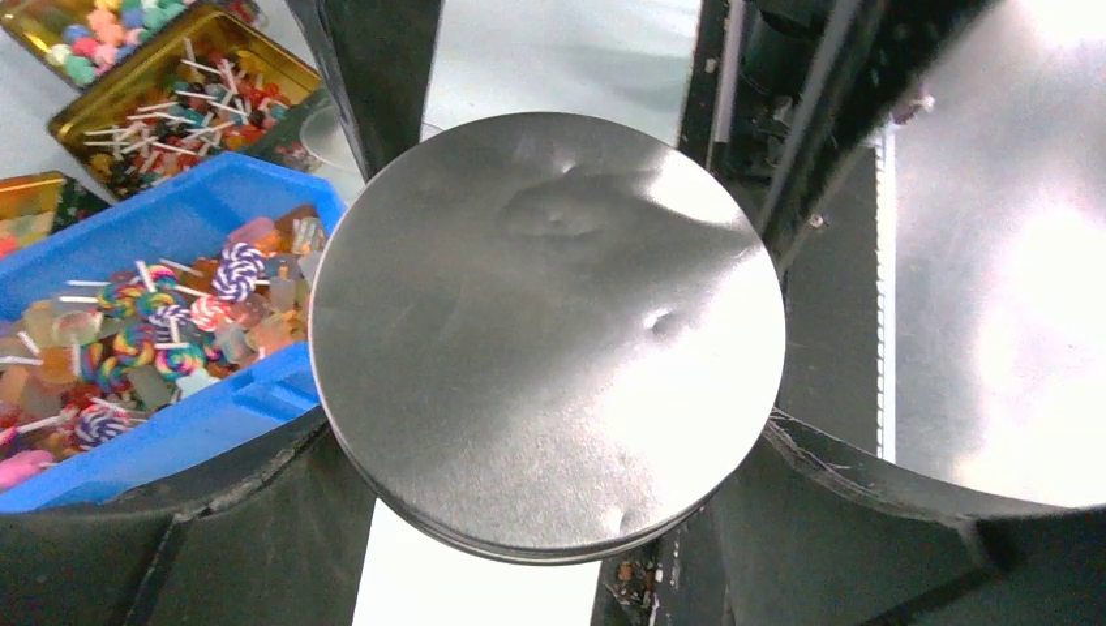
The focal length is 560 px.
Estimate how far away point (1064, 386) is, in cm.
33.6
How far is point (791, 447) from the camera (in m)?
0.091
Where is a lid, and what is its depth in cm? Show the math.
Position in the image: (547, 307)
Edges: (380, 172), (705, 496)
Apparent span = √((705 - 380)² + (496 - 172)²) = 459 px
Physical span ≈ 8.0 cm
Depth = focal length · physical span / apparent span = 560 · 8.0 / 459 = 9.8 cm
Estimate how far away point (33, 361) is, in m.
0.316
